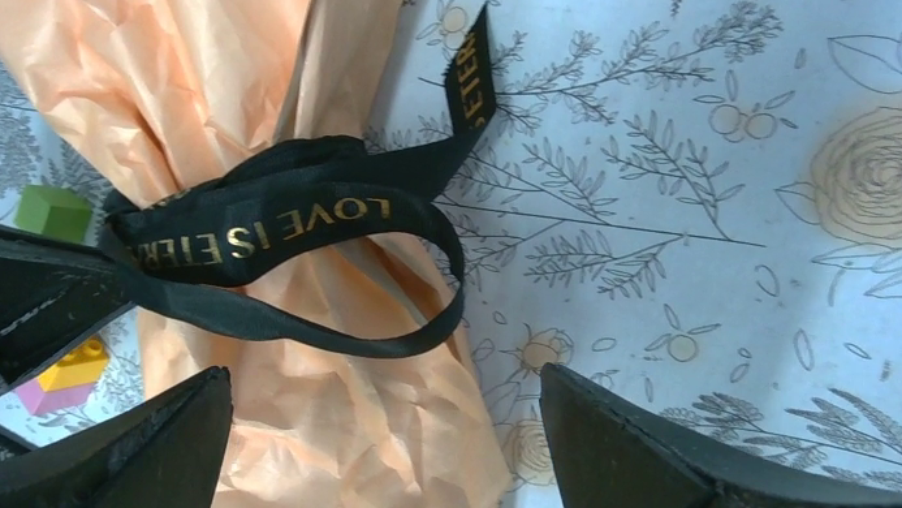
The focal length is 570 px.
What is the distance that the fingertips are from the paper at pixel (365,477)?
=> Roughly 2 inches
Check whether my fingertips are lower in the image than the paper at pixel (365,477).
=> No
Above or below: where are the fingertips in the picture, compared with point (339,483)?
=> Above
